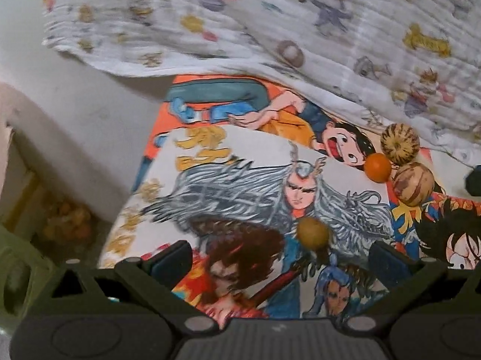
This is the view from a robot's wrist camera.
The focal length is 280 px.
<question>Would cropping away the right half of the photo leave the striped fruit at pixel (399, 142) in it?</question>
<answer>No.</answer>
<question>Suppose the picture is spun 180°: on which side of the small brownish-yellow round fruit at pixel (312, 231) does the striped fruit at pixel (399, 142) land, right or left?</question>
<answer>Left.</answer>
<question>Moving your eyes upward from the bottom of the picture, which do you hit first: the striped fruit at pixel (399, 142) or the small brownish-yellow round fruit at pixel (312, 231)?</question>
<answer>The small brownish-yellow round fruit.</answer>
<question>Treating the image as a 2D array with row 0 at the bottom, is the small brownish-yellow round fruit at pixel (312, 231) in a higher-numbered row than the striped fruit at pixel (399, 142)?</question>
<answer>No.</answer>
